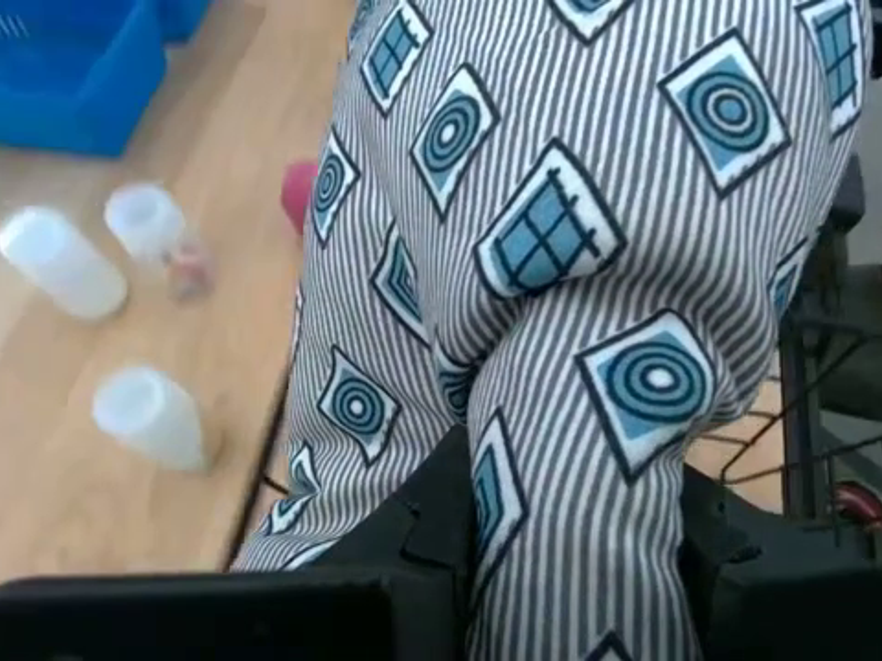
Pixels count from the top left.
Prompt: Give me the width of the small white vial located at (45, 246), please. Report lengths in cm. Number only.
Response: 3

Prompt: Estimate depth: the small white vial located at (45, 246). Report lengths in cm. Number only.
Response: 29

